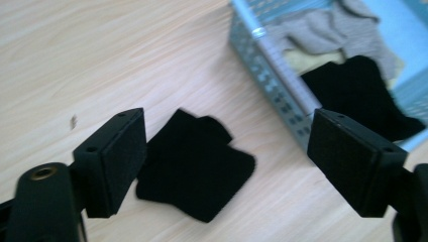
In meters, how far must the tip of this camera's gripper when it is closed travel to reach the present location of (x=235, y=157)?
0.137

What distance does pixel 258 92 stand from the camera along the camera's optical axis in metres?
0.270

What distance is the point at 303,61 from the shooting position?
0.914 ft

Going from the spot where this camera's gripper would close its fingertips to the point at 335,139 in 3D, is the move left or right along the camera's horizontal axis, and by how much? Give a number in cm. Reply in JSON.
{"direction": "right", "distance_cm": 3.8}

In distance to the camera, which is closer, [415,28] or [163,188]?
[163,188]

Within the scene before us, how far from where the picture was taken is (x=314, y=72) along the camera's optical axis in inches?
9.77

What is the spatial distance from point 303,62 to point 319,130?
208mm

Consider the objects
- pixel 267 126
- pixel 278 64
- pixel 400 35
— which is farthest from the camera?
pixel 400 35

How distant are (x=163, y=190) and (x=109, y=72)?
153 mm

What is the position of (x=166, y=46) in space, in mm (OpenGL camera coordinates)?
(-61, 94, -277)

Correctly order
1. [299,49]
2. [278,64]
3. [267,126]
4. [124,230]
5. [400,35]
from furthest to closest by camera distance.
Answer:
[400,35], [299,49], [267,126], [124,230], [278,64]

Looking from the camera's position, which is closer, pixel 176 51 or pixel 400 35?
pixel 176 51

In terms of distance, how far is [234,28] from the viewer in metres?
0.250

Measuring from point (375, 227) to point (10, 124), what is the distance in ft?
1.369

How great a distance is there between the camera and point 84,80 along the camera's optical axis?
0.844ft

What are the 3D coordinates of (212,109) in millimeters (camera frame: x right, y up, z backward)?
(-2, 14, -260)

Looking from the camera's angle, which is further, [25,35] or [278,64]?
[25,35]

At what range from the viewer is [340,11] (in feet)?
0.992

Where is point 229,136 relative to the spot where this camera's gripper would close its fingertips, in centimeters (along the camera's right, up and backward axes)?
(0.8, -1.6, -13.9)

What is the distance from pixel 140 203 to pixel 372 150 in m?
0.215

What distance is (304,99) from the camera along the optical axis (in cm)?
18.2

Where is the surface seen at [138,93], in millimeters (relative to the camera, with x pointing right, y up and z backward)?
(-89, 33, -258)

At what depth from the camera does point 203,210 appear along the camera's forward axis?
224 mm

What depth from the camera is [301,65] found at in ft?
0.905

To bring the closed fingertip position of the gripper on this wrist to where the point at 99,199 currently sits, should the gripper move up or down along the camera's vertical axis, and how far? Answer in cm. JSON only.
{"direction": "down", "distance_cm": 2.4}

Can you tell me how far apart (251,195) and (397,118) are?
6.04 inches
